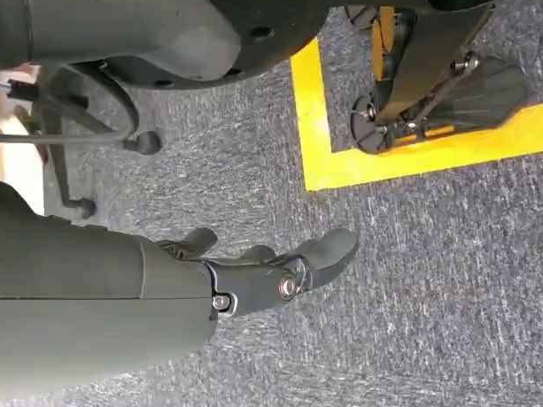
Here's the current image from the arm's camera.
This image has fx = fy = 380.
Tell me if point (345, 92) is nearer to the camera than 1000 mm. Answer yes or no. yes
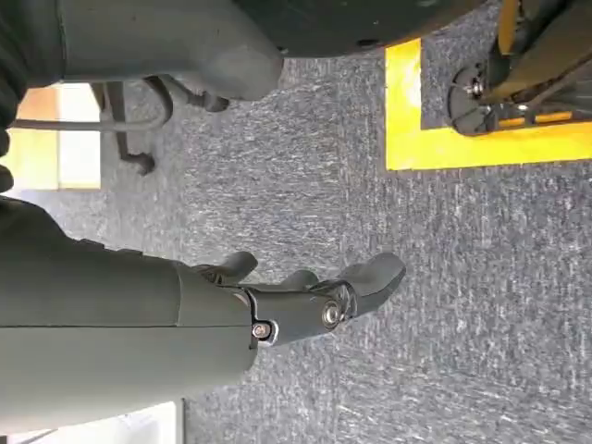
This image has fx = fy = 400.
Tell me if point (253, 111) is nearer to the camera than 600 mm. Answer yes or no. no
